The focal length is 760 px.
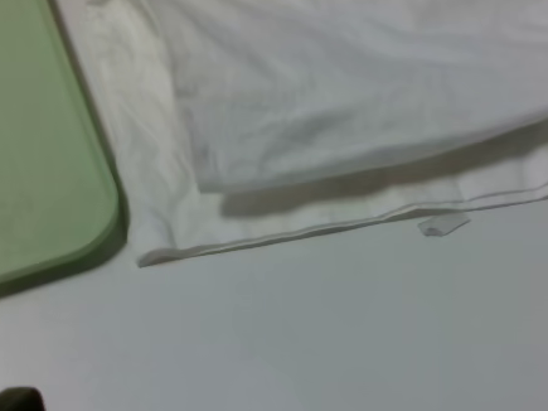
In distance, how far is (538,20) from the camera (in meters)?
0.449

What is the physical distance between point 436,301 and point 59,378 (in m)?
0.190

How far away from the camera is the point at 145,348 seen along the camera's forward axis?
378 millimetres

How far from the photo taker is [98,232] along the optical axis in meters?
0.408

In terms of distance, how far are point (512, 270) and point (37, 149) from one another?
0.883 feet

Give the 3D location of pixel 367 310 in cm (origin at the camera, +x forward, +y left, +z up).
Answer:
(39.0, -4.8, -5.4)

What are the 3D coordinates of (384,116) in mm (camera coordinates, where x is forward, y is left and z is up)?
(431, -62, 50)

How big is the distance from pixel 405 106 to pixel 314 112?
0.054 meters

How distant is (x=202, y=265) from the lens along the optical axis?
404 millimetres

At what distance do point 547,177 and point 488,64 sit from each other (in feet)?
0.240

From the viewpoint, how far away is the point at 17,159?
0.435m

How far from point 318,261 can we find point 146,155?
0.117 meters

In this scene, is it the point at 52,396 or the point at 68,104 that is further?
the point at 68,104

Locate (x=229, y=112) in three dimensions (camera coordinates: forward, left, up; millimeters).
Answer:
(431, 24, 51)

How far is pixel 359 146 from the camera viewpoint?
0.437 meters

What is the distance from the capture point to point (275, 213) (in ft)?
1.371

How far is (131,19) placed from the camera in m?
0.501

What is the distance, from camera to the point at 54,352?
14.82 inches

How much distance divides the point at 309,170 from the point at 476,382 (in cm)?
14.5

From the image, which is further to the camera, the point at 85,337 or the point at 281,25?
the point at 281,25
